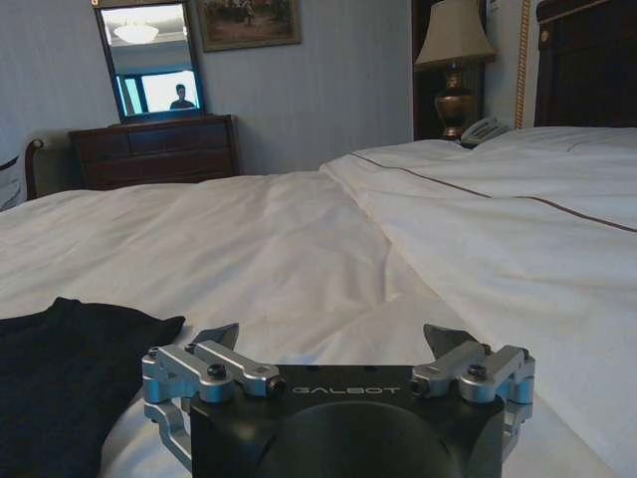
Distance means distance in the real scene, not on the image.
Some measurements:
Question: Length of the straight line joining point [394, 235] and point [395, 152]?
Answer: about 49 cm

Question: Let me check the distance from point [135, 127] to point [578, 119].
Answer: about 267 cm

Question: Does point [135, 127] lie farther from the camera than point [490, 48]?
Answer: yes

